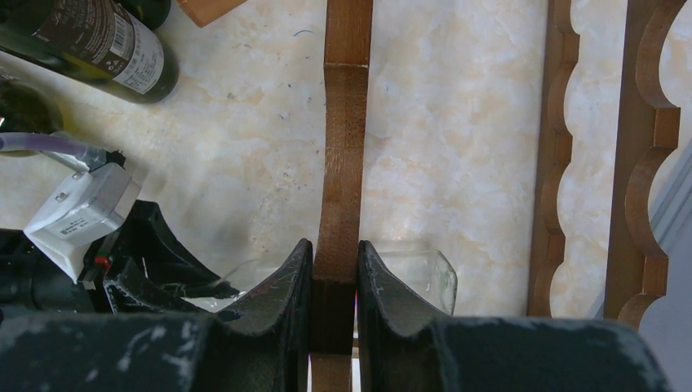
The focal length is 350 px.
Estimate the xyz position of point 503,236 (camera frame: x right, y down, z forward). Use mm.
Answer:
(168, 41, 377)

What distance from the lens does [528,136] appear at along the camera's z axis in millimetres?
375

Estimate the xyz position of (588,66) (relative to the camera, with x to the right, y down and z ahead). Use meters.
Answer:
(0.260, -0.141, 0.373)

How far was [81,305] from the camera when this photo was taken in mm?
239

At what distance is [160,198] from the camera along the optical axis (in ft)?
1.244

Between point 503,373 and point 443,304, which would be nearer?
point 503,373

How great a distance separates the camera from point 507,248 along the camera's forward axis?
1.238 feet

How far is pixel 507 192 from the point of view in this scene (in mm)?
376

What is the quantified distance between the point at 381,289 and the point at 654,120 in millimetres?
239

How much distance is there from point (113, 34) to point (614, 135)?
48.3cm

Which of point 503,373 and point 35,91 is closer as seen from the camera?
point 503,373

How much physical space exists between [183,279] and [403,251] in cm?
21.6

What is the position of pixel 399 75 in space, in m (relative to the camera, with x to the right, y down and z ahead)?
(0.056, -0.131, 0.375)

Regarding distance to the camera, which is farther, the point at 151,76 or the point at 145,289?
the point at 151,76

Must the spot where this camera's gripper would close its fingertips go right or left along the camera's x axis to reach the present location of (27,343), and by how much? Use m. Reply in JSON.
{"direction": "left", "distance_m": 0.026}

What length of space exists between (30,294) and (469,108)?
409 millimetres

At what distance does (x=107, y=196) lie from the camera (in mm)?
206

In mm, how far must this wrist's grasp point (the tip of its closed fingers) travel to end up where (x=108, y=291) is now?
176

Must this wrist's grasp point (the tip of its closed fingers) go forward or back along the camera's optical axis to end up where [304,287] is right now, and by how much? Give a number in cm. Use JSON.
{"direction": "back", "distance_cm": 5.4}

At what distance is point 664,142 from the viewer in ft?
0.723

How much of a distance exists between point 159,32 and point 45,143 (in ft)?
0.766

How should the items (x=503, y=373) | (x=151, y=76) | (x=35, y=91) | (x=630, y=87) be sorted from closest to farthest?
1. (x=503, y=373)
2. (x=630, y=87)
3. (x=151, y=76)
4. (x=35, y=91)

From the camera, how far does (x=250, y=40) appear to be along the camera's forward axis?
1.231 feet

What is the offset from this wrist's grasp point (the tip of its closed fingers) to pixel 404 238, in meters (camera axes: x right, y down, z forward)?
(0.066, 0.022, 0.228)

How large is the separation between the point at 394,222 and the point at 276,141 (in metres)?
0.153

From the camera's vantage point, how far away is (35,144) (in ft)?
0.635

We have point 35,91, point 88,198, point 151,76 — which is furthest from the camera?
point 35,91
